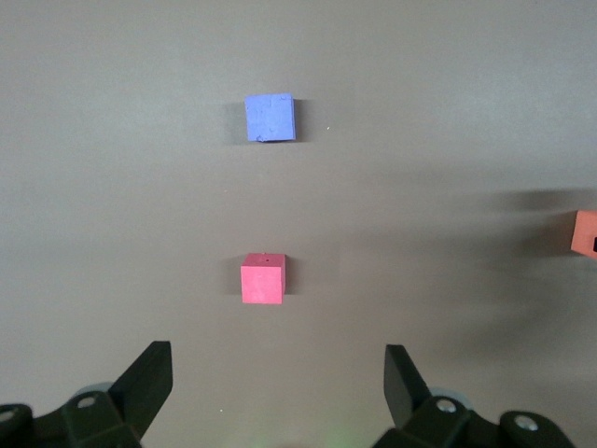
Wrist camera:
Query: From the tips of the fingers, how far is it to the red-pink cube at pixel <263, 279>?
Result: From the end effector fingertips to the red-pink cube at pixel <263, 279> it is 370 mm.
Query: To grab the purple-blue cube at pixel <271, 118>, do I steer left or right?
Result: Relative to the end effector, the purple-blue cube at pixel <271, 118> falls on the left.
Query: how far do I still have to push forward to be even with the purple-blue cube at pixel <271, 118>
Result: The gripper's remaining advance to be level with the purple-blue cube at pixel <271, 118> is 328 mm.
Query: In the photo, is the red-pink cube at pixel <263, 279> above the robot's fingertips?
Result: Yes.
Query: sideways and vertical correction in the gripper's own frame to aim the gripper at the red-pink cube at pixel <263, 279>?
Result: In the gripper's frame, pointing the fingers straight at the red-pink cube at pixel <263, 279> calls for a shift of 46 mm left and 45 mm down.
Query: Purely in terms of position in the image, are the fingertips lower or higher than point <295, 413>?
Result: In the image, the fingertips appear higher than point <295, 413>.
